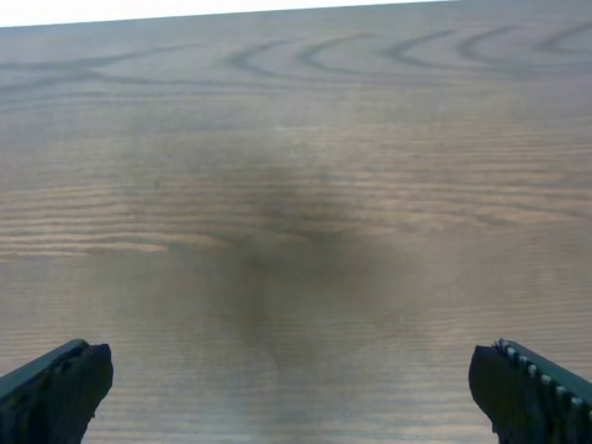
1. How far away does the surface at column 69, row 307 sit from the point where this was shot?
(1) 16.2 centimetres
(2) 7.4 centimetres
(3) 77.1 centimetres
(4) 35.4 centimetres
4
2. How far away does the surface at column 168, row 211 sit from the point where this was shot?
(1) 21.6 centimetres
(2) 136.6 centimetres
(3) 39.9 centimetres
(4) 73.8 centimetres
3
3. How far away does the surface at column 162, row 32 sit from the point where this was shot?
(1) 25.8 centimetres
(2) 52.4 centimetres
2
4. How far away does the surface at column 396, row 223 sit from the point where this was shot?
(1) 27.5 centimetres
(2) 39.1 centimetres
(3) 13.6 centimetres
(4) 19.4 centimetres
2
